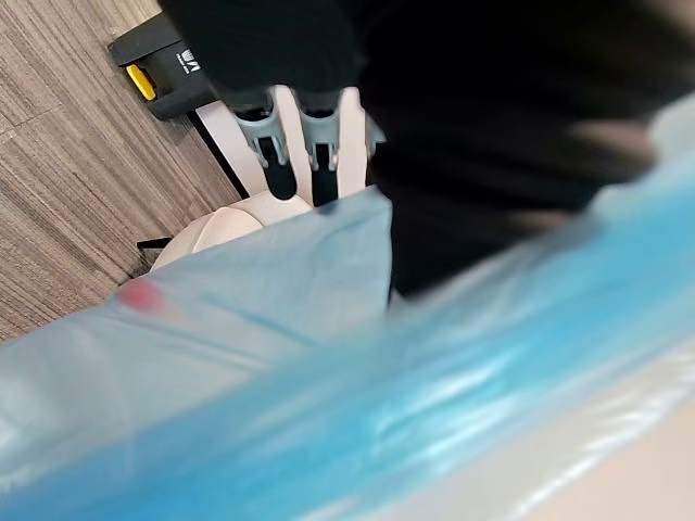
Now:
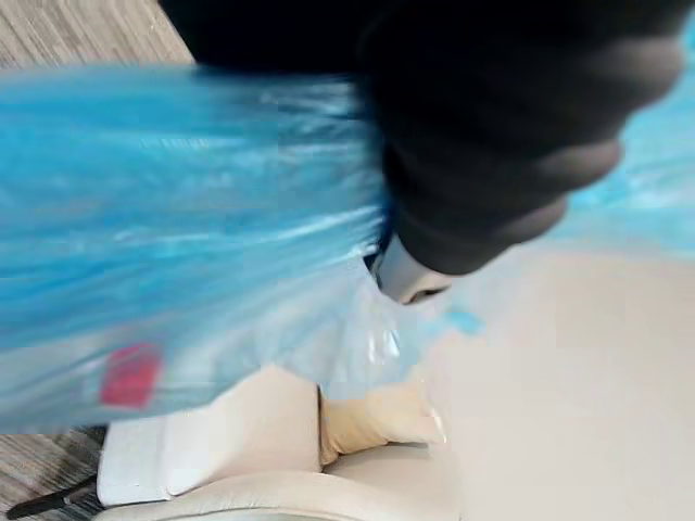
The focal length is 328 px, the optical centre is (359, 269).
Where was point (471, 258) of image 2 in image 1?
on the gripper
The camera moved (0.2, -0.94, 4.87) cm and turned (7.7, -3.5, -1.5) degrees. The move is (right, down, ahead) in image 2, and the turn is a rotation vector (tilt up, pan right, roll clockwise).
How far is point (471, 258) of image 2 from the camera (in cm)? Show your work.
Match in image 1: it moves with the camera, so can't triangulate
Depth ≈ 7.4 cm
